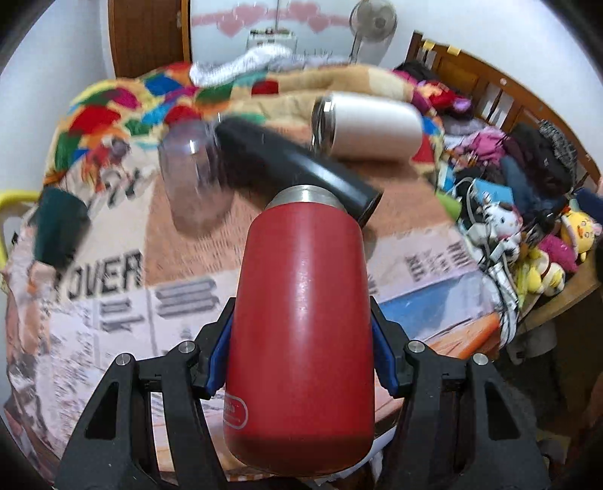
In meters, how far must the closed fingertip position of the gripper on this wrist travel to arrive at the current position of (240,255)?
0.097

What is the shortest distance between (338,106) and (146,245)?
0.254 metres

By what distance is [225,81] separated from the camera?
23.59 inches

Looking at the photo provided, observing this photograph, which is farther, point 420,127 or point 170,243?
point 420,127

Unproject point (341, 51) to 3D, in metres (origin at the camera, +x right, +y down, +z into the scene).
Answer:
(0.355, -1.744, 1.550)

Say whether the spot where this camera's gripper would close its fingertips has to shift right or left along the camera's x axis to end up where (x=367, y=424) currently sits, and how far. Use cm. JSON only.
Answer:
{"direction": "right", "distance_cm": 2.3}

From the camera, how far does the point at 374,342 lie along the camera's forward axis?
3.40 inches

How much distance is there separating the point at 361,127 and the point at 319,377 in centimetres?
25.2

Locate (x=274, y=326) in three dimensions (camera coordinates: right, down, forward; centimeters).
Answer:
(-0.9, 2.8, 7.2)

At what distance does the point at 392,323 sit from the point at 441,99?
41.48 inches

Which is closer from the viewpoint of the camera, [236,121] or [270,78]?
[236,121]

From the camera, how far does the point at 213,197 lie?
212 mm

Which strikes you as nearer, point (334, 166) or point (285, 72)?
point (334, 166)

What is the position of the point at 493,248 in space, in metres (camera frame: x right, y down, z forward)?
(0.482, 0.015, 0.440)

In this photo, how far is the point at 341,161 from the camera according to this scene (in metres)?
0.290

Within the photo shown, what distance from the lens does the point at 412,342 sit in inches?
2.96

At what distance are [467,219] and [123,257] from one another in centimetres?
69.2

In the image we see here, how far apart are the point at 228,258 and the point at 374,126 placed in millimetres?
215

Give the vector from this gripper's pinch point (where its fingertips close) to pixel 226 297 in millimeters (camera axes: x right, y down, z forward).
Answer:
(-63, 11, 53)

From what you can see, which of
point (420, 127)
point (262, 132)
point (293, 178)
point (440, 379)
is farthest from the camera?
point (420, 127)

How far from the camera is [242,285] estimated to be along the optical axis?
0.297 feet

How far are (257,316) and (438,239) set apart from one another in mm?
241

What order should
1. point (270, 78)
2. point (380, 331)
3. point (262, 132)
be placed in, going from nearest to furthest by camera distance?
point (380, 331) → point (262, 132) → point (270, 78)

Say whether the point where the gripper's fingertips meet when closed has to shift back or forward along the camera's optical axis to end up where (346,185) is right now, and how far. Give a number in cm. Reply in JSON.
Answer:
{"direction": "forward", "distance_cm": 5.2}

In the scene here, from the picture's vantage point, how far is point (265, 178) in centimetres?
20.9

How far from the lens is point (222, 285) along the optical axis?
189 millimetres

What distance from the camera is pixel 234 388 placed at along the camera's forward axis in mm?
66
